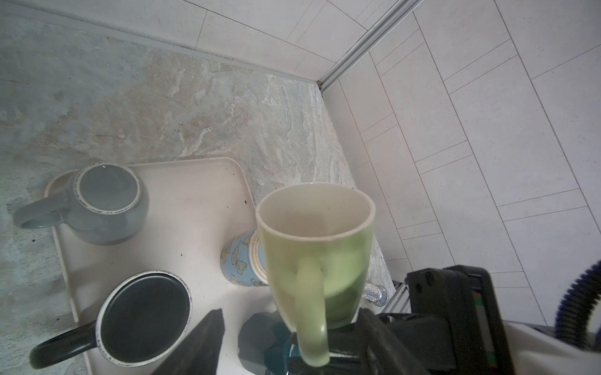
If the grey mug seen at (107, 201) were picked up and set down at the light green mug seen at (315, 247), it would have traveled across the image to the right.
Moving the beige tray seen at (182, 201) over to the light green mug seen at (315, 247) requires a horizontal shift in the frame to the right.
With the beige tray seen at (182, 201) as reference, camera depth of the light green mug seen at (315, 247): closer.
